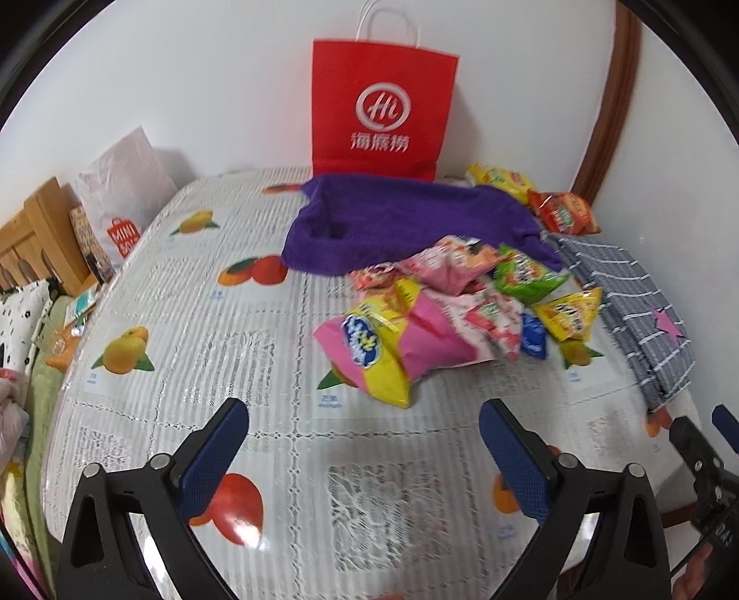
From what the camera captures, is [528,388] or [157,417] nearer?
[157,417]

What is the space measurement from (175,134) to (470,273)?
635 mm

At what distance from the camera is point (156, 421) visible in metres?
0.176

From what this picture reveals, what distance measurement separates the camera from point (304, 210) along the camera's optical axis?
30.6 cm

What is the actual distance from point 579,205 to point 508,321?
0.461 meters

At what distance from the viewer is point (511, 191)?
47.0 centimetres

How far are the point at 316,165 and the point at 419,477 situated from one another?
476 mm

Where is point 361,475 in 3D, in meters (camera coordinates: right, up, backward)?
(-0.002, -0.104, -0.171)

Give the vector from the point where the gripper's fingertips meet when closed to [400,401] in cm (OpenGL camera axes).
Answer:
(2.6, -2.3, -6.6)

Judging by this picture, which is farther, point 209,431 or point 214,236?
point 214,236

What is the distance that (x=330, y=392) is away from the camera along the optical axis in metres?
0.212

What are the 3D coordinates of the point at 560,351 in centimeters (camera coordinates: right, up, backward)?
(21.5, -3.5, -25.5)

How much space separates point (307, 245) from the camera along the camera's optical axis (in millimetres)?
285

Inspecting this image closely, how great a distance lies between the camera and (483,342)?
226mm

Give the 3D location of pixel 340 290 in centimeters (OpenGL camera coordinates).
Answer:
(-2.5, 3.1, -29.0)

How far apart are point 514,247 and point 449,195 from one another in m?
0.142

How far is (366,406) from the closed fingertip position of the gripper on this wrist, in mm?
82

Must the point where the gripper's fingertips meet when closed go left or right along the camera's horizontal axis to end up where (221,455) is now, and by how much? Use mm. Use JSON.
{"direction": "left", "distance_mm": 49}

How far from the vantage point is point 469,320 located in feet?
0.748

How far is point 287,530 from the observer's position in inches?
5.56

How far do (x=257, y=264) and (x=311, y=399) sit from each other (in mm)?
178

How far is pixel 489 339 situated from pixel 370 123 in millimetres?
376

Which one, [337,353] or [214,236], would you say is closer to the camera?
[337,353]

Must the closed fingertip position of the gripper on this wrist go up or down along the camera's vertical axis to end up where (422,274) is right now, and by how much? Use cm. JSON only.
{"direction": "up", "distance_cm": 7.3}

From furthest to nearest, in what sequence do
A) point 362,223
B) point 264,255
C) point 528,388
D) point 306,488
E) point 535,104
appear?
point 535,104 > point 362,223 > point 264,255 > point 528,388 > point 306,488

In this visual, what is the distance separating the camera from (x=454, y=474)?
0.175 m

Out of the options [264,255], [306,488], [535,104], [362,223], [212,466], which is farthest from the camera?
[535,104]
